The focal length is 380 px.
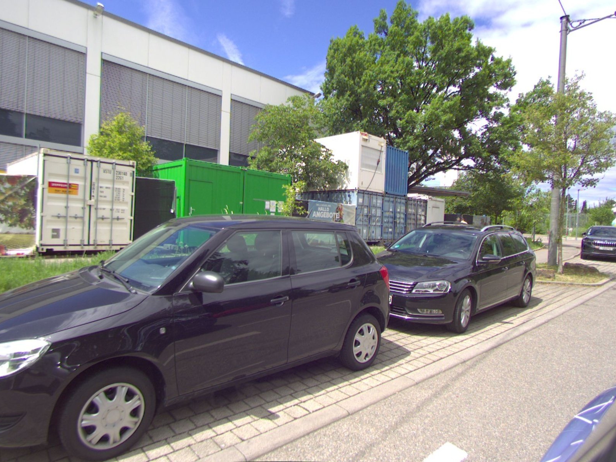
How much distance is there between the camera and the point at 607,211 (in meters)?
69.0

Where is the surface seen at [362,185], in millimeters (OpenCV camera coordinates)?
(2681, -2185, 19476)

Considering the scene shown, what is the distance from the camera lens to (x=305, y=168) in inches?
717

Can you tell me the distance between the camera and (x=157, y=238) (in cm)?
372

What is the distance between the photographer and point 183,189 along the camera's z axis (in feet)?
40.4

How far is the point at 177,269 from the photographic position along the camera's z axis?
3.99m

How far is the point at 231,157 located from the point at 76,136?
9.29m

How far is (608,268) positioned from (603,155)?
5033 millimetres

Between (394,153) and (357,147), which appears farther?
(394,153)

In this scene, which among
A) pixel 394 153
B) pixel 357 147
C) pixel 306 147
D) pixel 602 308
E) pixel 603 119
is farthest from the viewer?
pixel 394 153

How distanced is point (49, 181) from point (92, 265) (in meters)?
8.23

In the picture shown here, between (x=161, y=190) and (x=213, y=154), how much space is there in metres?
12.2

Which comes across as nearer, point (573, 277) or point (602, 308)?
point (602, 308)

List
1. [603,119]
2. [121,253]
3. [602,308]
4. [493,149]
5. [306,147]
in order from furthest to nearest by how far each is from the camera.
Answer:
[493,149] > [306,147] > [603,119] > [602,308] > [121,253]

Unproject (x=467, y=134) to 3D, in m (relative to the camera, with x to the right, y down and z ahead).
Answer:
(10.65, -6.26, 26.52)

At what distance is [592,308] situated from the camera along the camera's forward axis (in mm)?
7674

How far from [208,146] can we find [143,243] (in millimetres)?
20983

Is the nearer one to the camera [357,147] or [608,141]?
[608,141]

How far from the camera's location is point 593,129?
11.1m

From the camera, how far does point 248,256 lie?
3.71 meters

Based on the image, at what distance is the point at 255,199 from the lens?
47.6 feet

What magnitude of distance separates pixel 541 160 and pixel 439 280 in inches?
343

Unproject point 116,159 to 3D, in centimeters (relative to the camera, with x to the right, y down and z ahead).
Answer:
(-559, -201, 1072)
